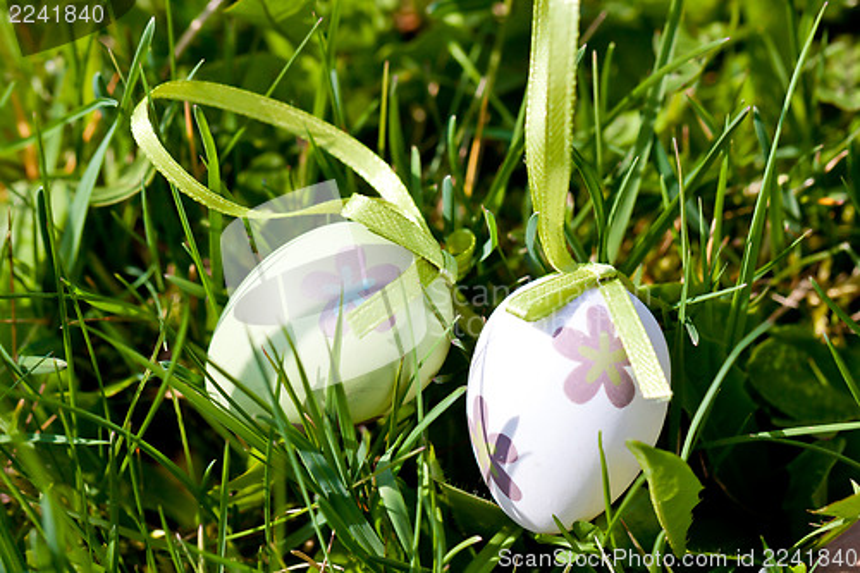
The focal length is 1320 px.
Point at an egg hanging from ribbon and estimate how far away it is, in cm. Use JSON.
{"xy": [559, 410], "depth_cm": 26.3}
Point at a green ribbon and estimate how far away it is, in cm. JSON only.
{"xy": [355, 209], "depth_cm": 28.8}
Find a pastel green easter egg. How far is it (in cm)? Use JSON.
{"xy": [322, 331], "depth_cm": 28.1}
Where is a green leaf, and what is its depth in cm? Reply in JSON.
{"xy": [669, 491], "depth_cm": 26.0}
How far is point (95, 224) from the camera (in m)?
0.360
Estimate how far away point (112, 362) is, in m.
0.343
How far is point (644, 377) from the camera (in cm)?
26.0
